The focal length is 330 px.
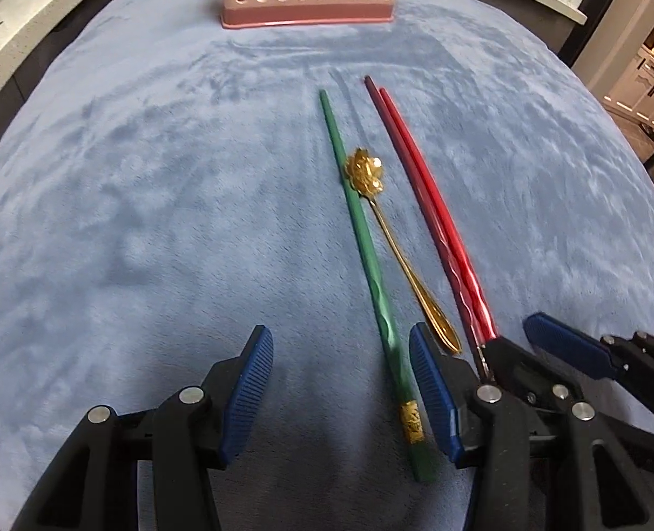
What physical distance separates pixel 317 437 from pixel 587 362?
13.7 centimetres

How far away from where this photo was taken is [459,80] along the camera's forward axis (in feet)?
0.792

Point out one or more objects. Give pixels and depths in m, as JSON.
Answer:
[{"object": "green chopstick", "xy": [366, 260], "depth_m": 0.161}, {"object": "gold flower-bowled spoon", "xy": [392, 244], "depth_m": 0.169}, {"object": "blue-grey cloth", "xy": [122, 216], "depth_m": 0.151}]

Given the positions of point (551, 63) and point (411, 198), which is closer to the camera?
point (411, 198)

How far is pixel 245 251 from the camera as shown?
155 mm

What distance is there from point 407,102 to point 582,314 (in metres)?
0.192

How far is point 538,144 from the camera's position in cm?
22.1

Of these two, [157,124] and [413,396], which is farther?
[157,124]

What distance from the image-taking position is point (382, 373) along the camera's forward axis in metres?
0.142

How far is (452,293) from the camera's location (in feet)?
0.531

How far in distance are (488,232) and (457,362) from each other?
114 millimetres

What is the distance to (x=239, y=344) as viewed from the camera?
0.455 ft

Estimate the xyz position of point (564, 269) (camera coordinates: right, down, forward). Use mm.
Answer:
(153, 5, 175)

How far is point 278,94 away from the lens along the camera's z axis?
20.6 cm

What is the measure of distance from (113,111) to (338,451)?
25.2 cm

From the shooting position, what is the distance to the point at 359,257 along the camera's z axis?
163 mm

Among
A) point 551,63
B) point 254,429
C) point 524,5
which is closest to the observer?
point 254,429

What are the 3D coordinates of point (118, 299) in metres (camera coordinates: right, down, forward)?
(-0.100, 0.018, 0.136)
